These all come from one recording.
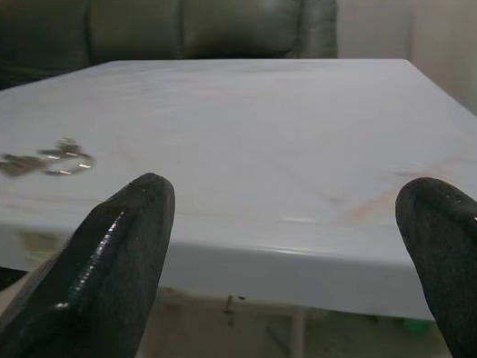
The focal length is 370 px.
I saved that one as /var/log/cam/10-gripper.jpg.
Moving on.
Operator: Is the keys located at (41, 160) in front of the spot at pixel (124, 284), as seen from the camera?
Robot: nope
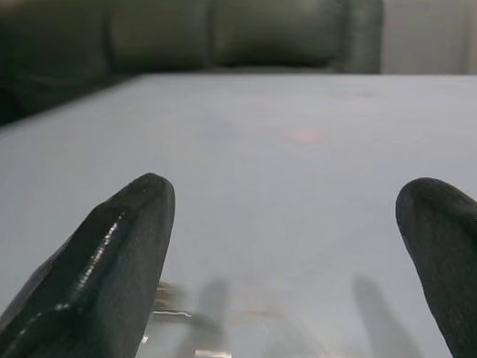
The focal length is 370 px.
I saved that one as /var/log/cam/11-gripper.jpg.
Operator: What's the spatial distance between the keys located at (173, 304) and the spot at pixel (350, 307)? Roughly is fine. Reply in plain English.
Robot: Measured in 3D, the distance from the keys located at (173, 304) to the spot at pixel (350, 307) is 3 inches.
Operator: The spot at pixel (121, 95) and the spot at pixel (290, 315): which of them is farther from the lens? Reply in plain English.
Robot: Between the spot at pixel (121, 95) and the spot at pixel (290, 315), the one lying at greater depth is the spot at pixel (121, 95).
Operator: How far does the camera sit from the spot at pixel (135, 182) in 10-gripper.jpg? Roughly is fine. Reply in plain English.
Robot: The depth of the spot at pixel (135, 182) in 10-gripper.jpg is 4 inches.
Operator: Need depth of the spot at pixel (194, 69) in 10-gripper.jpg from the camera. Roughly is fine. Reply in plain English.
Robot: The photo places the spot at pixel (194, 69) in 10-gripper.jpg at a depth of 32 inches.
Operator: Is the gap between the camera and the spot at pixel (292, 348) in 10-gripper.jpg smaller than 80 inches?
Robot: yep
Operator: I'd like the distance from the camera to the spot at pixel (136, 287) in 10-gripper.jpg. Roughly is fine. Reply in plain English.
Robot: The camera sees the spot at pixel (136, 287) in 10-gripper.jpg at a depth of 3 inches.
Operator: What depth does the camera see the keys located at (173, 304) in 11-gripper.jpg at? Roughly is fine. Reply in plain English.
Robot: The camera sees the keys located at (173, 304) in 11-gripper.jpg at a depth of 7 inches.
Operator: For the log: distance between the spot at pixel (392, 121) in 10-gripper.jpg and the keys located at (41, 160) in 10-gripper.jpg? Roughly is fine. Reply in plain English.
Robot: The actual distance between the spot at pixel (392, 121) in 10-gripper.jpg and the keys located at (41, 160) in 10-gripper.jpg is close to 15 inches.
